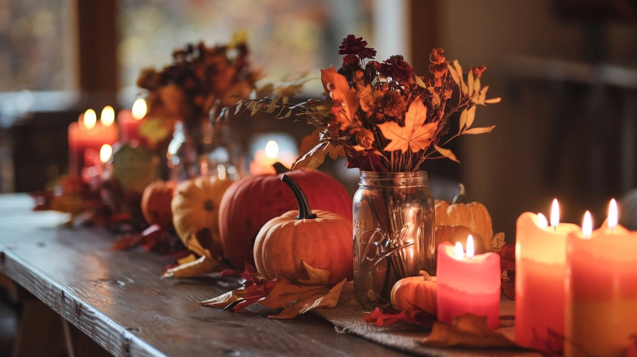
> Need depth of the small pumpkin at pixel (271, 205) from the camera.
166 centimetres
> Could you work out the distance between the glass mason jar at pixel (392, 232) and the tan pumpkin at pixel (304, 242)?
14 centimetres
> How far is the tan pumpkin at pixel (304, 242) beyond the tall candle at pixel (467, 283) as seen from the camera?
21 centimetres
